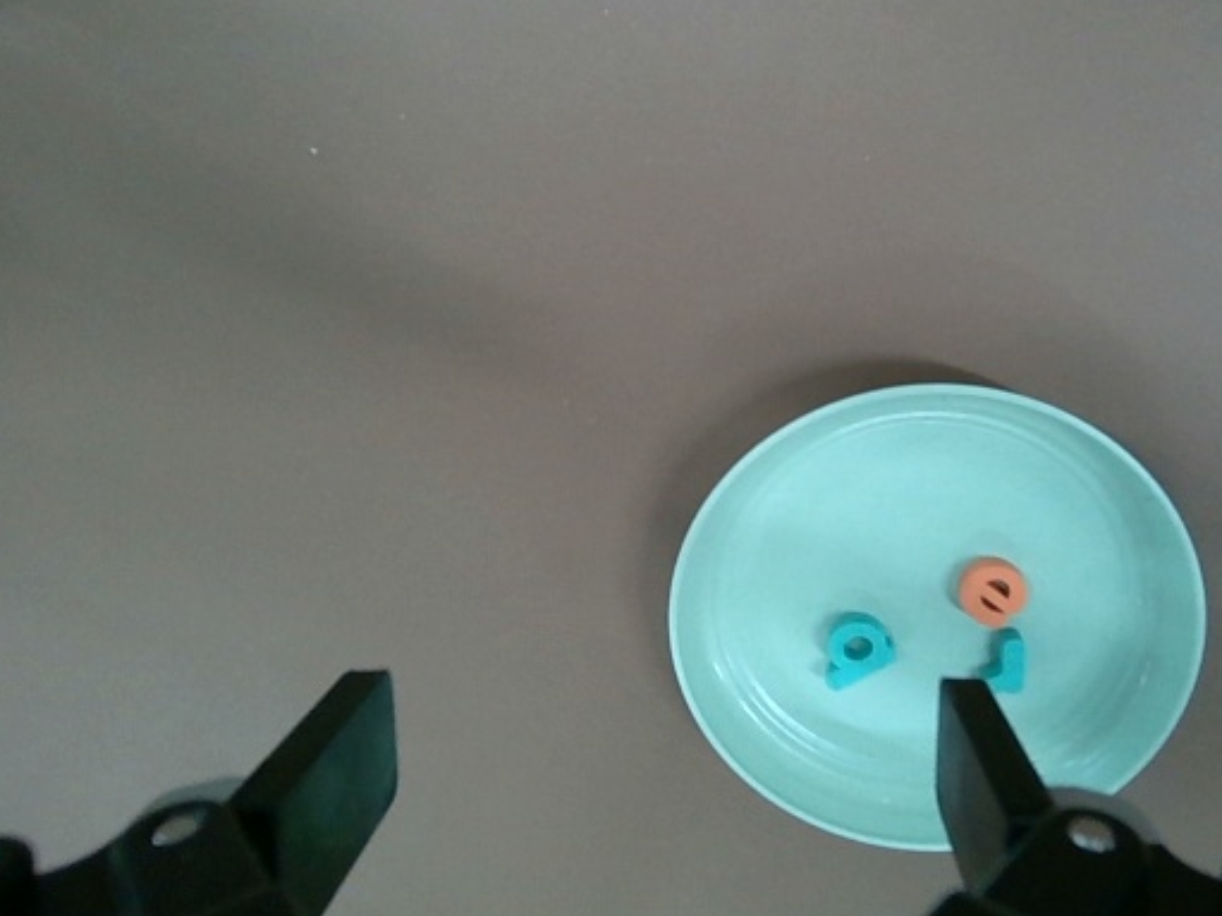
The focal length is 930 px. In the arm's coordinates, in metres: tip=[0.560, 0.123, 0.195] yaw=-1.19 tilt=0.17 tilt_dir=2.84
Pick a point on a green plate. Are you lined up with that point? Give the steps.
Green plate: pixel (754, 548)
Where the gripper would land: (758, 388)
Offset right in the picture ≈ -0.002 m
Offset up in the picture ≈ -0.064 m
Picture right, in the arm's axes = (cos(yaw), sin(yaw)) = (cos(-1.19), sin(-1.19)) = (0.372, -0.928)
Picture up, in the arm's axes = (-sin(yaw), cos(yaw)) = (0.928, 0.372)
Move = offset right × picture right + offset up × picture up = -0.002 × (0.372, -0.928) + (-0.064) × (0.928, 0.372) = (-0.060, -0.022) m
Target = tip + move = (0.560, 0.123) + (-0.060, -0.022) = (0.500, 0.101) m
Distance to move = √((-0.060)² + (-0.022)²) = 0.064 m
Lined up (within 0.02 m)? 0.064 ≥ 0.02, so no
